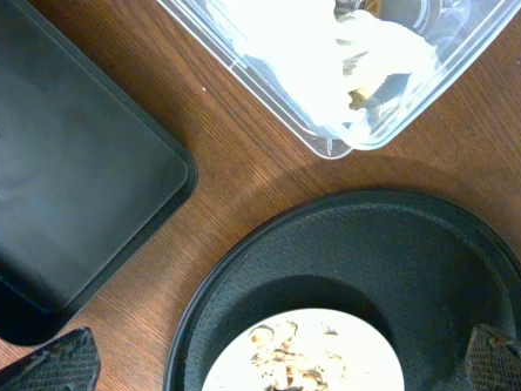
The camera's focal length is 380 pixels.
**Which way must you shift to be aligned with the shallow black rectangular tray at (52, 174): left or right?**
Left!

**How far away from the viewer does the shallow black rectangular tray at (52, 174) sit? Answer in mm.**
Roughly 290 mm from the viewpoint.

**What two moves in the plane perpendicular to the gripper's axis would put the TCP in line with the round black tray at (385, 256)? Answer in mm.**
The sideways and vertical offset from the gripper's axis to the round black tray at (385, 256) is 90 mm right and 118 mm down.

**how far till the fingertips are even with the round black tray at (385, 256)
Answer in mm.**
About 225 mm along the axis.

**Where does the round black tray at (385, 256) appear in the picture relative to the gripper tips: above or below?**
In the picture, the round black tray at (385, 256) is above the gripper tips.

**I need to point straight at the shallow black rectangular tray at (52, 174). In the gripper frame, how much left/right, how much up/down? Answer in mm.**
Move the gripper 180 mm left and 29 mm down.

